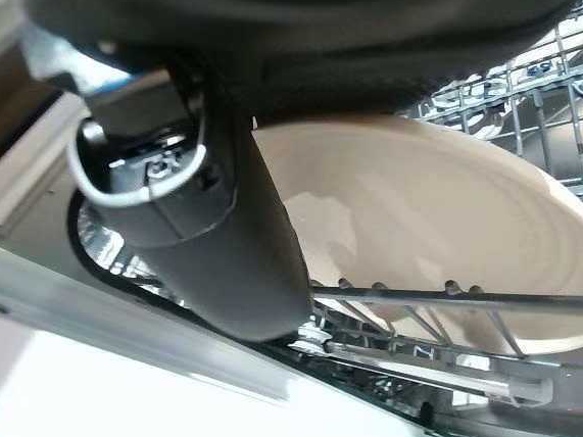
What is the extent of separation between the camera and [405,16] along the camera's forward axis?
0.052 meters

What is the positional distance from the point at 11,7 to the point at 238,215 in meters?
0.114

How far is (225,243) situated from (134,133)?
24 millimetres

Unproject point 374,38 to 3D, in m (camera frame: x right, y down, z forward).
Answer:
(0.014, -0.031, 0.056)

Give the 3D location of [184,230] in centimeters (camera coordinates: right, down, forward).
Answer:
(-1.9, 0.2, 5.6)

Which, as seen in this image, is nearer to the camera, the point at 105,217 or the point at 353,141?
the point at 105,217

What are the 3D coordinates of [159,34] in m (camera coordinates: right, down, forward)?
(-0.020, -0.029, 0.050)

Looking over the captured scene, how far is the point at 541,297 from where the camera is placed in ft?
0.336

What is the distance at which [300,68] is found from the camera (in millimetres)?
62

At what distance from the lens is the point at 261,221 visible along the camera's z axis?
63 millimetres

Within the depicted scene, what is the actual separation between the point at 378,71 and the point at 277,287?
5.2 centimetres

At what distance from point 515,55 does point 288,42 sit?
4.4 centimetres

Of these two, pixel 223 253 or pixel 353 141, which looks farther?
pixel 353 141

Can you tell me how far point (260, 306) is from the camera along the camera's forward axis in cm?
7.7

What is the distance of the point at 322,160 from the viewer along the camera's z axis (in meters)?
0.097

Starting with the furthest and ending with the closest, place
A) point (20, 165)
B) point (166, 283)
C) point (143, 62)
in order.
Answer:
1. point (20, 165)
2. point (166, 283)
3. point (143, 62)

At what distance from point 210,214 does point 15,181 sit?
8.6cm

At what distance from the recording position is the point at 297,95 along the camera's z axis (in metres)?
0.071

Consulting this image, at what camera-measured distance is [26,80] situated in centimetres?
10.3

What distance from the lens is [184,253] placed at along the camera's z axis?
0.198 ft

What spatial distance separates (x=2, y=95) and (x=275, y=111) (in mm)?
90

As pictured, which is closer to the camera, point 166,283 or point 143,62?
point 143,62

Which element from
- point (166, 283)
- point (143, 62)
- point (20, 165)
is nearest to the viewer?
point (143, 62)
